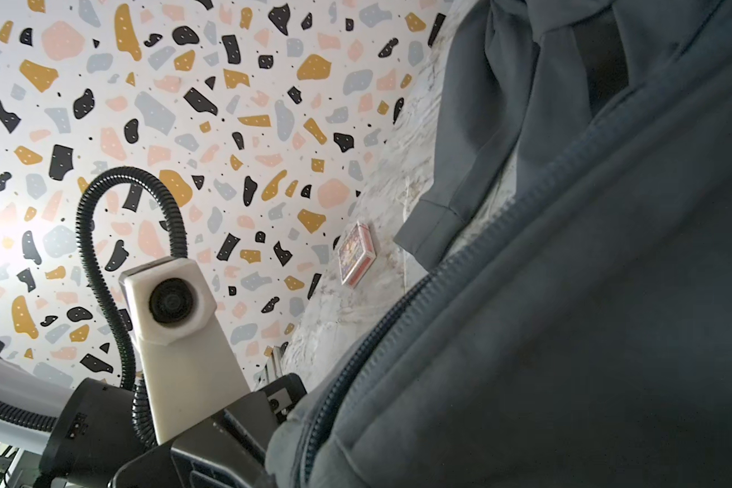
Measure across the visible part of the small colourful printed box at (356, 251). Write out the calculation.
True size ≈ 7.0 cm
Endpoints: (340, 276), (369, 233)
Size in the image = sqrt((369 - 340)^2 + (276 - 233)^2) = 52 px
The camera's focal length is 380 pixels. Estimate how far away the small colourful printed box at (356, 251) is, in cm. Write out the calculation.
Distance from the camera = focal length * true size / size in the image = 380 * 7.0 / 52 = 51.2 cm
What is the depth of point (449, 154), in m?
0.386
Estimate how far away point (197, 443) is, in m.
0.156
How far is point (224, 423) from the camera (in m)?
0.173
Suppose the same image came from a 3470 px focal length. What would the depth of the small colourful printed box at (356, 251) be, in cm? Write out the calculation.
Distance from the camera = focal length * true size / size in the image = 3470 * 7.0 / 52 = 467.1 cm
